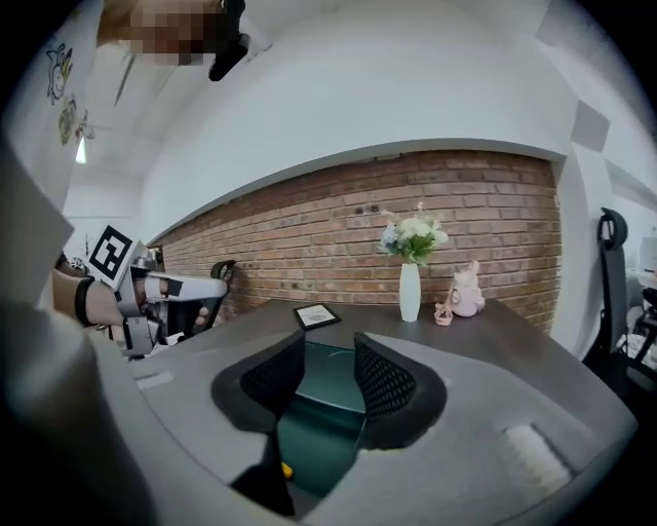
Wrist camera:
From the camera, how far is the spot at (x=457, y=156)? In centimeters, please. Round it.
50 cm
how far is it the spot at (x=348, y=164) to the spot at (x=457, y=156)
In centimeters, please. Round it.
51 cm
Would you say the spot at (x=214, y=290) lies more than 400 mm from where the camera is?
no
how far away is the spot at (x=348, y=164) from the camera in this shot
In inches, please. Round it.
26 in
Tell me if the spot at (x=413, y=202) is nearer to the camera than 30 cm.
no
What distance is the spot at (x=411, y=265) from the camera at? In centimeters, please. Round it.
49 cm
